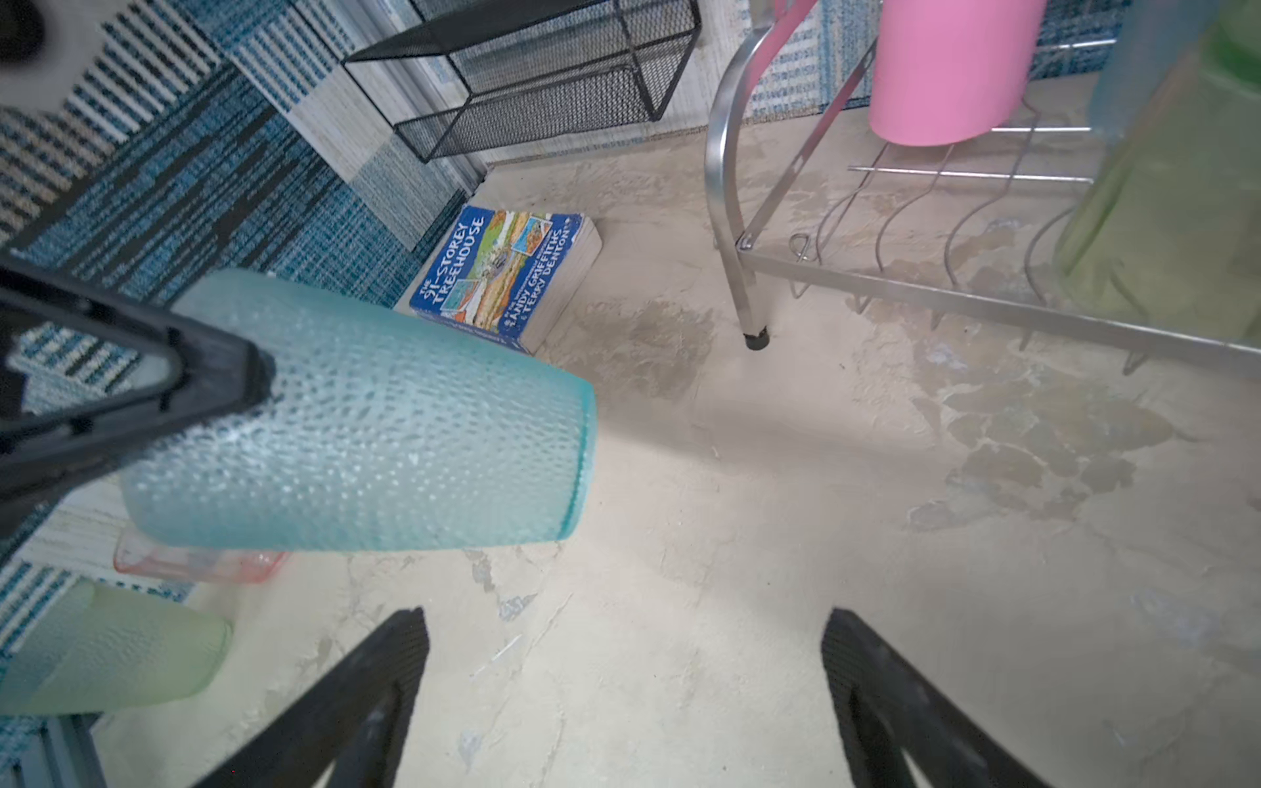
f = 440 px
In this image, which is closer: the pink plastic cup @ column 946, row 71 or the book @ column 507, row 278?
pink plastic cup
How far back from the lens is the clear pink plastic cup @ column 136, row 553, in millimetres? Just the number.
344
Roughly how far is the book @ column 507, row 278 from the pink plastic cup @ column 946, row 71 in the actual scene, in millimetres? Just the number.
351
